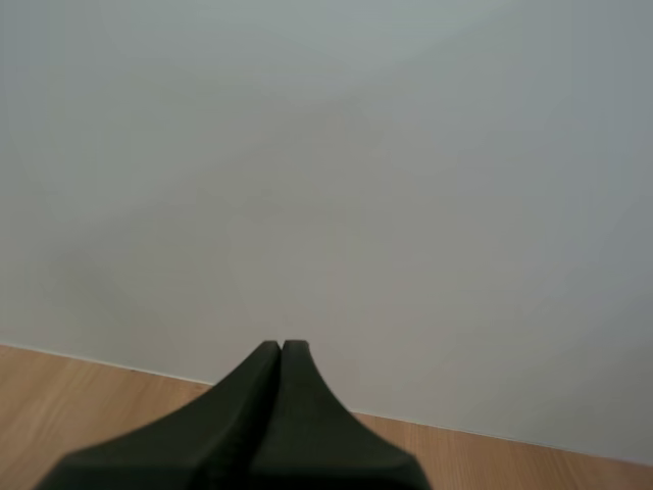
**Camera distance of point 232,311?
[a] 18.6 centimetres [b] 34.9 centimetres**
b

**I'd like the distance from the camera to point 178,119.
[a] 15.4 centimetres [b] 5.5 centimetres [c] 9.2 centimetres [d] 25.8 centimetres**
d

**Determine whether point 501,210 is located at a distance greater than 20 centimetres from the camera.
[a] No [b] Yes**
b

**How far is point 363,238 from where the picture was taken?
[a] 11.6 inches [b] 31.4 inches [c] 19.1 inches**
a

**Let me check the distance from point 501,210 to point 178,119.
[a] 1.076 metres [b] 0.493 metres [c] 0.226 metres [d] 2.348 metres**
c

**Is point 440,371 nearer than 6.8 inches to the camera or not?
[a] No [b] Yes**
a

